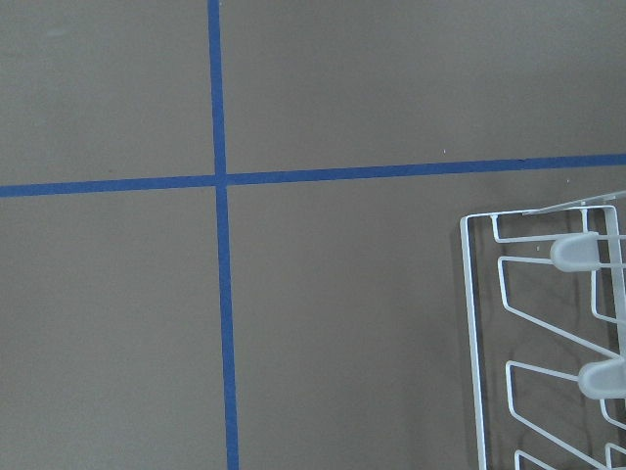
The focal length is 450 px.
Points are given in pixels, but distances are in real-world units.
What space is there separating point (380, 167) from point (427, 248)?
8.3cm

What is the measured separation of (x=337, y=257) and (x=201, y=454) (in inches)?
8.17

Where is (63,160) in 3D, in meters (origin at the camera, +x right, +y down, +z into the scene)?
(-0.224, -0.069, 0.406)

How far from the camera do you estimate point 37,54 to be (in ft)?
1.35

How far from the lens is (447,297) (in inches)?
15.61

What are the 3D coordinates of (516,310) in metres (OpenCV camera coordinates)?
(0.170, 0.062, 0.379)

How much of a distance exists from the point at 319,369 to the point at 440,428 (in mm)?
115

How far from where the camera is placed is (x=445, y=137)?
1.328ft

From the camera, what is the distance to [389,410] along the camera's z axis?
392 mm

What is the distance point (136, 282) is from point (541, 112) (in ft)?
1.28

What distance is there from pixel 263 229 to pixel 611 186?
1.022 ft

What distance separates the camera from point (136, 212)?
40.4 centimetres

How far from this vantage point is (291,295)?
1.307 ft

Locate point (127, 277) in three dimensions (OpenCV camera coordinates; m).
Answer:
(-0.163, 0.036, 0.401)

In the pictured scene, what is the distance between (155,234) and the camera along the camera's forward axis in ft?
1.32

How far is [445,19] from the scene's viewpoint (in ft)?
1.34

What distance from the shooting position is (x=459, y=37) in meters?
0.41

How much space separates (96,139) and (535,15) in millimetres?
412
